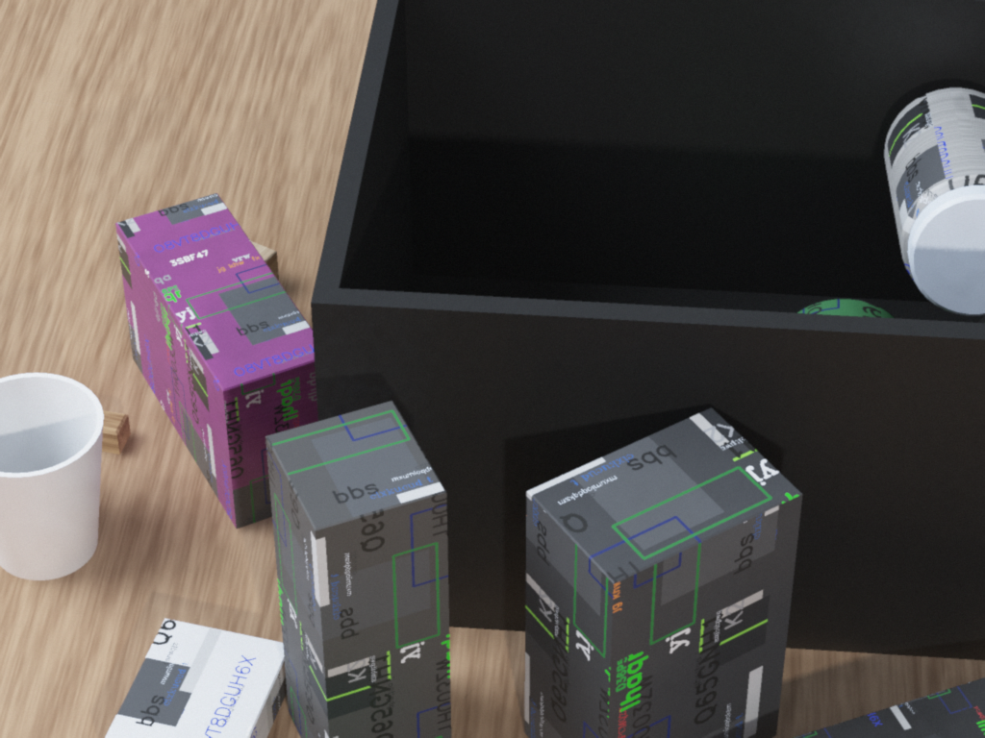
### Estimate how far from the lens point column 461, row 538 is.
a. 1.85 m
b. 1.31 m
b

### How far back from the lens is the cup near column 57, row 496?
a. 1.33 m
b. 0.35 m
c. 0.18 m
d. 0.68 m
a

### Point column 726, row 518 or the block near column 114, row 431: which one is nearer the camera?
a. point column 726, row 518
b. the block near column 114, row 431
a

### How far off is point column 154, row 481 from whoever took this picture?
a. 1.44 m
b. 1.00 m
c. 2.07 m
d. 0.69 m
a

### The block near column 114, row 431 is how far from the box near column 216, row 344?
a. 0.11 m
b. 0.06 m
a

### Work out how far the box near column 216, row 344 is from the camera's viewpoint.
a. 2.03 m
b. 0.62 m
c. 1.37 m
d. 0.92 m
c

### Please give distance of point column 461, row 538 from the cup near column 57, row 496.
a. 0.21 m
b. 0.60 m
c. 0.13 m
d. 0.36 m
a

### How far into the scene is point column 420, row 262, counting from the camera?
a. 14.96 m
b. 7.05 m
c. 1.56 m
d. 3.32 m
c

